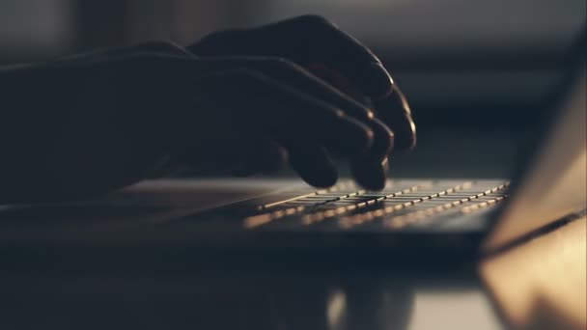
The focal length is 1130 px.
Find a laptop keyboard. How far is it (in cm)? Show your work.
Position in the image: (378, 206)
Edge pixels: (243, 221), (506, 194)
Apparent span = √((506 - 243)² + (221 - 194)²) = 264 px
Physical span ≈ 11.5 cm
Distance from the camera = focal length · physical span / apparent span = 1130 · 11.5 / 264 = 49.2 cm
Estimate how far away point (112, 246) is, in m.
0.415
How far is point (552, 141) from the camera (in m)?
0.406
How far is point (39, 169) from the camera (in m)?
0.583
